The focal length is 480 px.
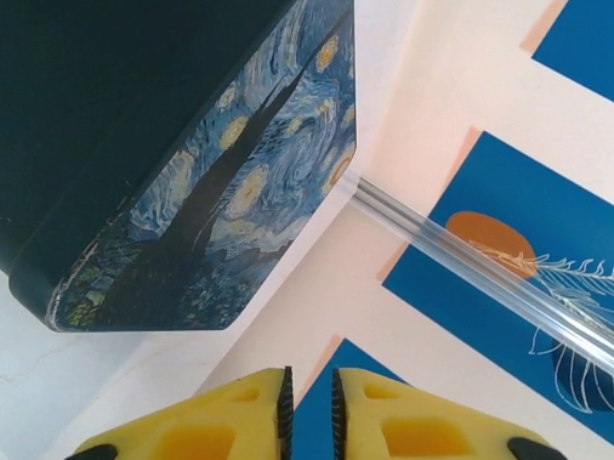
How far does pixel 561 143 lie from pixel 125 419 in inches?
22.33

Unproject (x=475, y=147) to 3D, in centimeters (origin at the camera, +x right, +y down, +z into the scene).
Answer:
(23.1, -11.3, 65.2)

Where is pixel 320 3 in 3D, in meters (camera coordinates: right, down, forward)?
(0.004, -0.063, 0.131)

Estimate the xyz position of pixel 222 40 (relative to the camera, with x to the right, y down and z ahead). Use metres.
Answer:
(-0.021, -0.047, 0.117)

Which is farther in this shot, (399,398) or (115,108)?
(115,108)

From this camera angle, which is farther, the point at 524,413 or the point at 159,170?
the point at 524,413

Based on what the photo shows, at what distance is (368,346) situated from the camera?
2.541 feet

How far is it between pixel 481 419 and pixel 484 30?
0.532m

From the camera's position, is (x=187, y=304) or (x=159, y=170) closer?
(x=159, y=170)

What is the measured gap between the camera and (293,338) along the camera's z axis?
0.768 metres

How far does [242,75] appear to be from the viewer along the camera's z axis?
119 millimetres

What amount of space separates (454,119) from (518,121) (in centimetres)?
8.6

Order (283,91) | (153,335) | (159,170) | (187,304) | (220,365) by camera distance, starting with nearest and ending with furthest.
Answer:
(159,170), (283,91), (187,304), (153,335), (220,365)

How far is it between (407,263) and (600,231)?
30.8cm

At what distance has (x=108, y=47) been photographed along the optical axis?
0.119 meters

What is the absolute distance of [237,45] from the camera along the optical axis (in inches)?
4.57

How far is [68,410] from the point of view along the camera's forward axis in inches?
13.40

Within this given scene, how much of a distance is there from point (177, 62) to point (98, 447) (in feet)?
0.289

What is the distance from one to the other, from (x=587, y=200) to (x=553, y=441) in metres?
0.383

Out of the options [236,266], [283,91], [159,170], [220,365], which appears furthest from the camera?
[220,365]

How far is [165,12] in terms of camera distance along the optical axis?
120mm

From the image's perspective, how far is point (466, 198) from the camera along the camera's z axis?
741 millimetres

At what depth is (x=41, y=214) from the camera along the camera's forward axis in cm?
11.3
